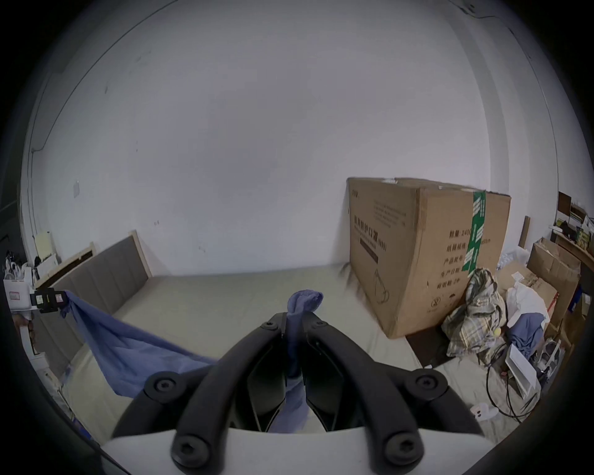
Quick one: depth of the surface at [312, 120]? Roughly is fine. About 0.78m from the camera.
Give me the range from the camera to the surface at [370, 213]. Roughly is fine. It's 0.66m away.
distance from camera to the surface at [168, 221]? Roughly is fine. Looks like 0.95m.
How far is the surface at [208, 335] to the surface at [370, 213]? Roughly is fine. About 0.81m, straight-line.
Relative to the camera, is the surface at [351, 113] nearer than the surface at [208, 335]? Answer yes or no. No.
Find the depth of the surface at [438, 251]. Roughly is fine. Roughly 0.37m.
Please tell me the depth of the surface at [297, 118] as seen from the camera. Roughly is fine. The camera is 0.78m from the surface at [297, 118].
